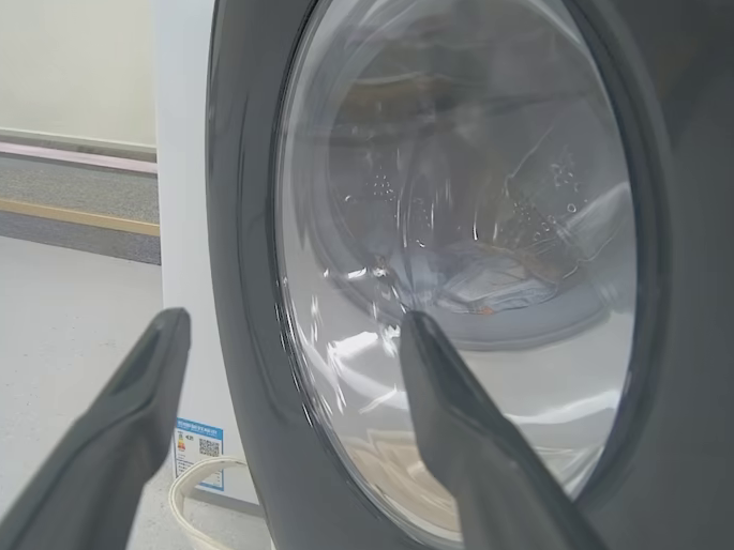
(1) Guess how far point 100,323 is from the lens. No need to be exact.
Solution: 1.1m
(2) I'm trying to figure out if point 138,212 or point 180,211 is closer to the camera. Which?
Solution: point 180,211
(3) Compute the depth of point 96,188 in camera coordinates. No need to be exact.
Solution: 1.4m
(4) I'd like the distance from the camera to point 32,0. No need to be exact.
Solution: 1.3m
